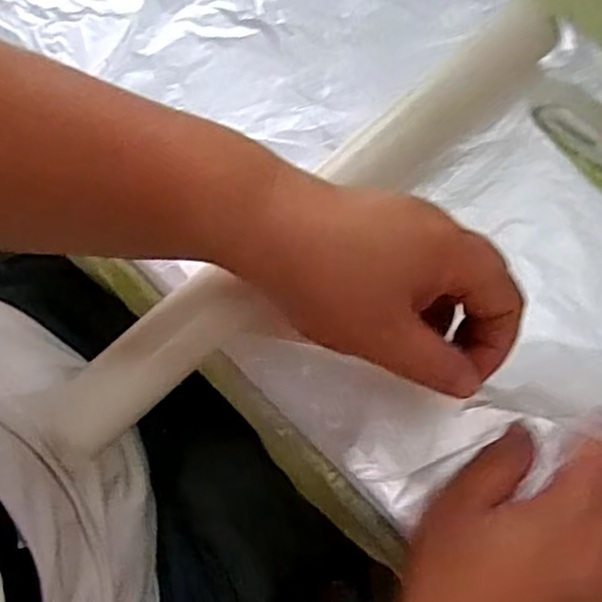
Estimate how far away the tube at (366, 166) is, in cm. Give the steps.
Edges: (59, 446), (556, 23)
Real size ≈ 36.2 cm
Apparent size = √((556 - 59)² + (446 - 23)²) = 653 px
Focal length ≈ 650 px
Depth = focal length × real size / apparent size = 650 × 36.2 / 653 = 36.0 cm
